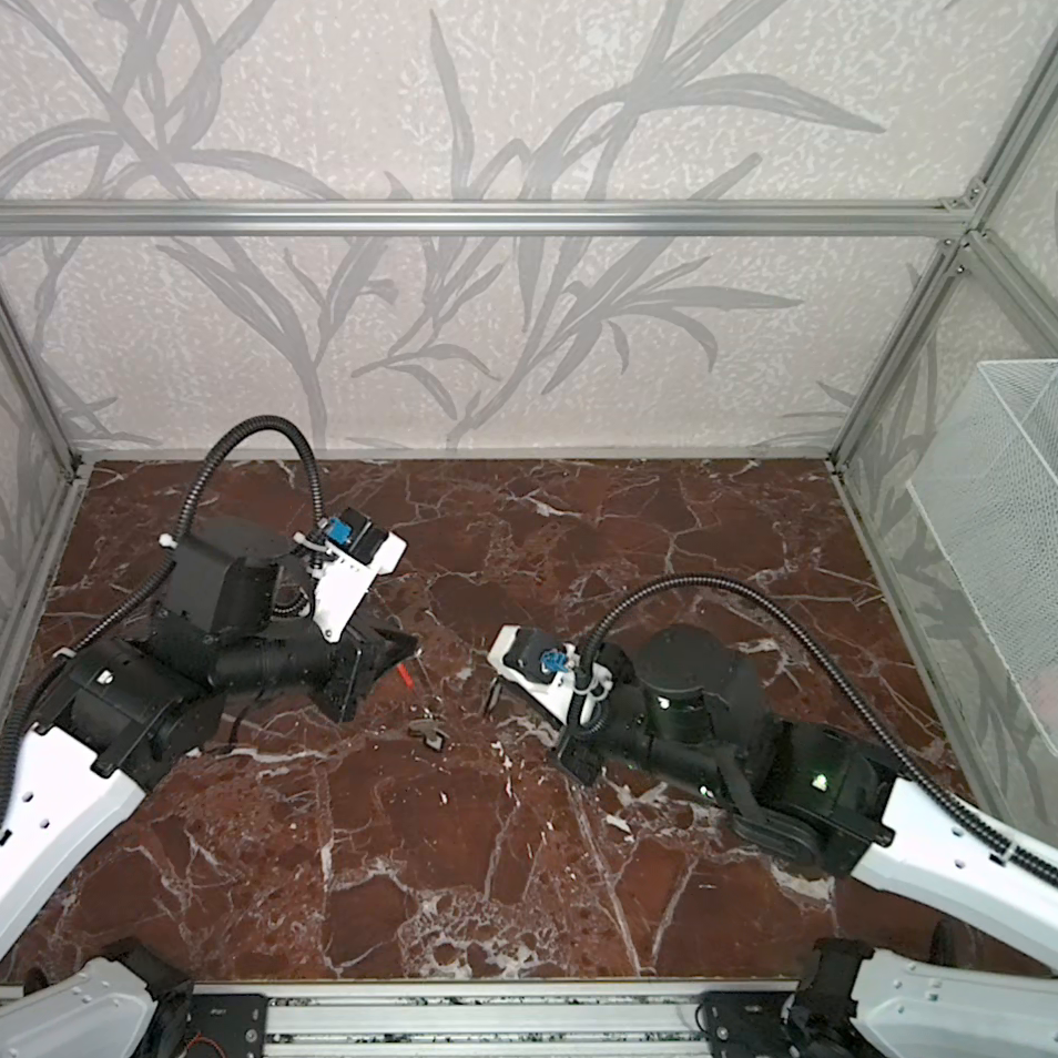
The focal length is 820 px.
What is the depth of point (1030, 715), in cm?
75.0
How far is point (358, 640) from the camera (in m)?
0.585
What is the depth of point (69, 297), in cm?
107.4
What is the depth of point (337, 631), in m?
0.589
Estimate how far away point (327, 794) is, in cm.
90.5
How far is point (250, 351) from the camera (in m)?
1.143
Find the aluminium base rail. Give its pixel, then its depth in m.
(614, 1039), 0.760 m
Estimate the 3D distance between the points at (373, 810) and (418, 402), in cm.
59.7
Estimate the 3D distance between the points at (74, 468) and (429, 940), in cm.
86.3
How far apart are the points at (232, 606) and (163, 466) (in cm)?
79.3
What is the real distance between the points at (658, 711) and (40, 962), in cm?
66.8
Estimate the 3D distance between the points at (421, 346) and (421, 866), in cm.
67.3
